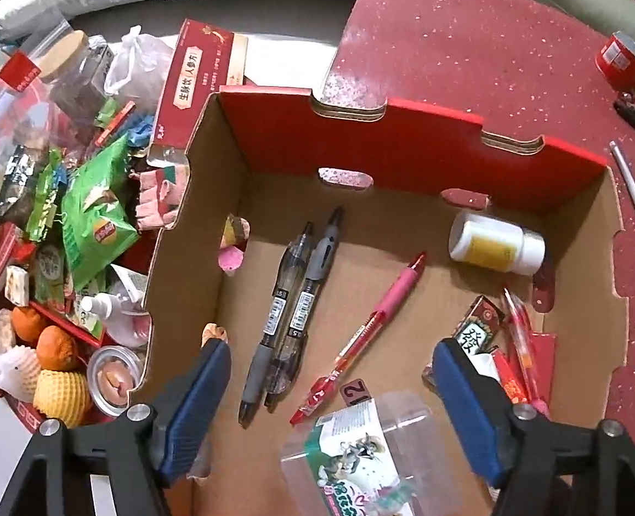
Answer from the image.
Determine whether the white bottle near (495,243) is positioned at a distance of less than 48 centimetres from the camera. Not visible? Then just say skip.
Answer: Yes
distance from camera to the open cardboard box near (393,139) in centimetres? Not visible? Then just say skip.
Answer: ~18.4 centimetres
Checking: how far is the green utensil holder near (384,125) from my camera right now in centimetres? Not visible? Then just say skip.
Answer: skip
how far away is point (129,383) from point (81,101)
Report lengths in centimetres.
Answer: ~45.0 centimetres
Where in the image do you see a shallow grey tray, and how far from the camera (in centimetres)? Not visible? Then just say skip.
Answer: skip
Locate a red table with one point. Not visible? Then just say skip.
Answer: (476,47)
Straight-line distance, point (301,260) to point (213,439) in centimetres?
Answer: ~14.0 centimetres
